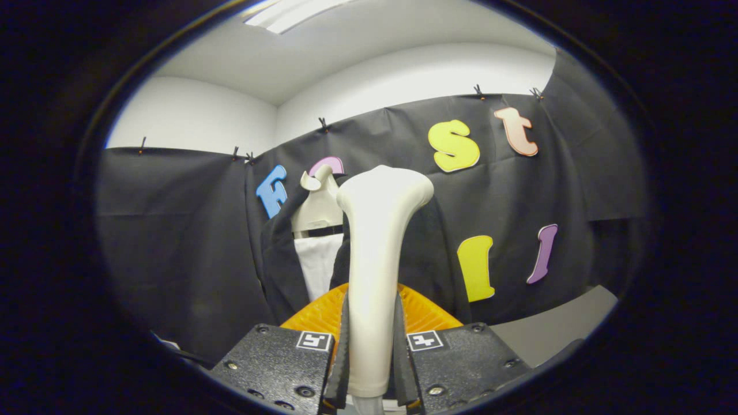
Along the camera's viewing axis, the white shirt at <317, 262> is 11.8 in out.
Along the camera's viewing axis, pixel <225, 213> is 29.7 in out.
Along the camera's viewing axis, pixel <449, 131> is 25.7 in out.
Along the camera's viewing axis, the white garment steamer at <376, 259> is 4.5 in out.
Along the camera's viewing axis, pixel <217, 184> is 29.0 in out.
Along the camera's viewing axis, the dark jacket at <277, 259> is 12.1 in out.
